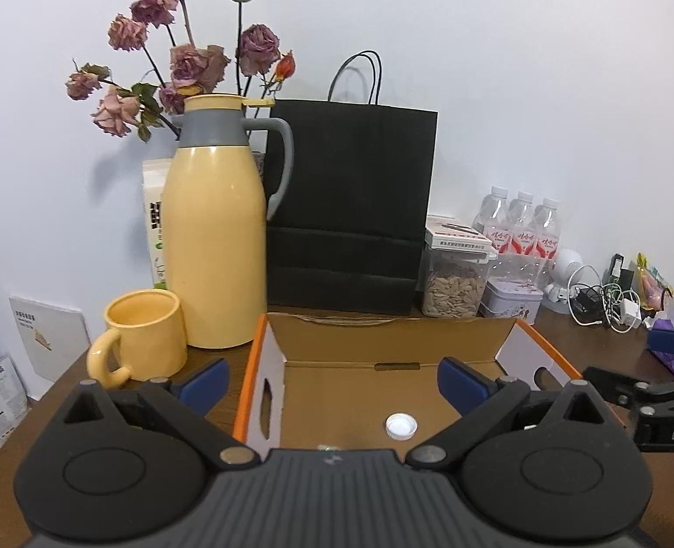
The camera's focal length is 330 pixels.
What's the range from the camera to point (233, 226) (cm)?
35.5
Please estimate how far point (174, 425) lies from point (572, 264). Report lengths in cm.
70.9
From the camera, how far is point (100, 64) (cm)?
47.3
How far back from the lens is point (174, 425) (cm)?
6.7
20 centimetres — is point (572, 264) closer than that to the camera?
No.
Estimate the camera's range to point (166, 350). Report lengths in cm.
31.9
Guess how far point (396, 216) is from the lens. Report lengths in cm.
47.9
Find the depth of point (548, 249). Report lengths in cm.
54.9
